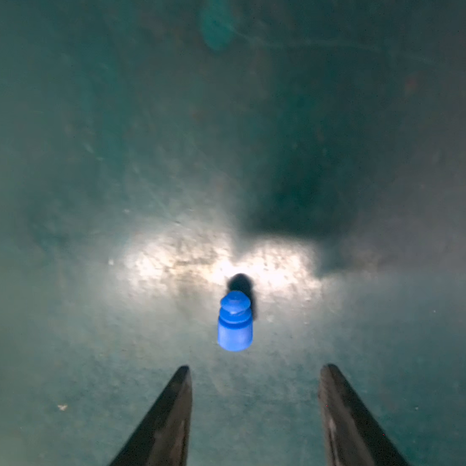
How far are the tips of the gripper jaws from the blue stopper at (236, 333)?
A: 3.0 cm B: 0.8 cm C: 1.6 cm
A
